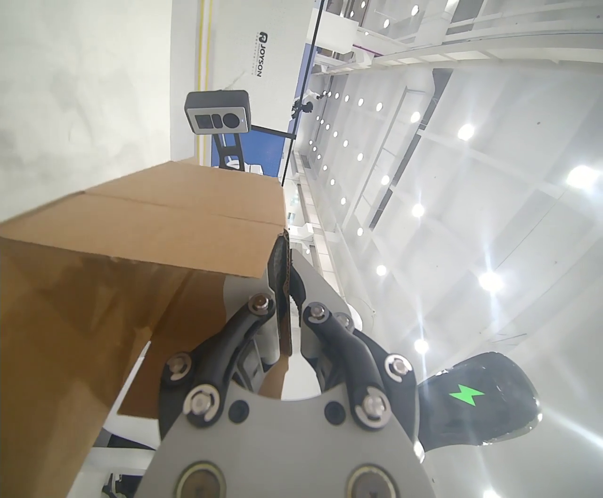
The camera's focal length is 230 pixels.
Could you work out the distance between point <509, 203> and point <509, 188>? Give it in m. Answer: Close to 0.246 m.
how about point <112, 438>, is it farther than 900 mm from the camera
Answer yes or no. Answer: No
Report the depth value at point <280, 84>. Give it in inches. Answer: Point <280, 84> sits about 95.0 in away.
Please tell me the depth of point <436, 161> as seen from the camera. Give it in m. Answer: 4.596 m or so.
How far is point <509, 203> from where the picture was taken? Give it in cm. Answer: Looks like 352.1 cm.
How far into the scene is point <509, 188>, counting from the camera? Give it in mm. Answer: Roughly 3522 mm.
